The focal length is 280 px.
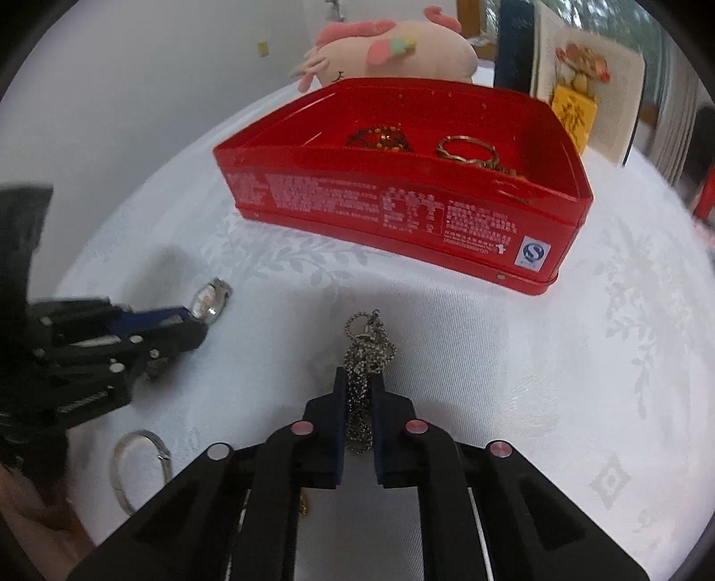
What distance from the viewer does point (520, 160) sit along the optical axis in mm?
221

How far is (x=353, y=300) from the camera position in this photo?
0.15m

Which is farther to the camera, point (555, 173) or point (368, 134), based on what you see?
point (368, 134)

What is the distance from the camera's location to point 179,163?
37.8 cm

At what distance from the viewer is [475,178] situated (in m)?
0.10

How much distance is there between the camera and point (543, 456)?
0.292ft

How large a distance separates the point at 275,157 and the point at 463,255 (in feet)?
0.40

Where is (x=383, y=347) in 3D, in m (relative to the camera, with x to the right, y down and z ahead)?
(0.012, 0.020, 0.129)

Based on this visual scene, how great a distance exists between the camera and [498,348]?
0.12 m

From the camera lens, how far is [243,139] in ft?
0.62

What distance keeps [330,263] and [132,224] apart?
1.100ft

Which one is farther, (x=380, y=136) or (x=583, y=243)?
(x=380, y=136)

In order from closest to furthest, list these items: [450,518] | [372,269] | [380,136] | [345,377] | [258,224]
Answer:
[450,518]
[345,377]
[372,269]
[258,224]
[380,136]

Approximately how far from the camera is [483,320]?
0.13m

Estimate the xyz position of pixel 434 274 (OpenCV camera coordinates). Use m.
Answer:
(0.045, -0.018, 0.154)

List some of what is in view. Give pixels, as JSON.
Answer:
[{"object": "bunched silver ball-chain necklace", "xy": [367, 352]}, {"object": "open book", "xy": [620, 100]}, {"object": "bead bracelet", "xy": [382, 136]}, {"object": "gold bangle", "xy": [467, 149]}, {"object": "silver bangle", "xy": [133, 465]}]

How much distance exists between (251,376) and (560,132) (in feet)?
0.90

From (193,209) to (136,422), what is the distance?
0.22m
